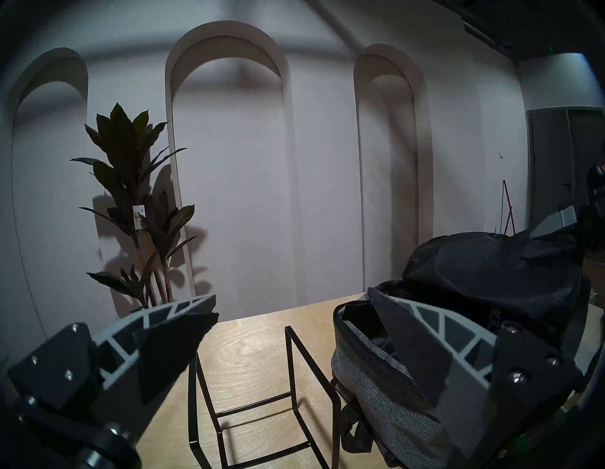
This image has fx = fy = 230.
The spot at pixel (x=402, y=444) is 4.2 centimeters above the table.
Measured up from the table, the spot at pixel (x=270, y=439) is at 0.0 centimeters.
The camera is 29.7 centimeters above the table.
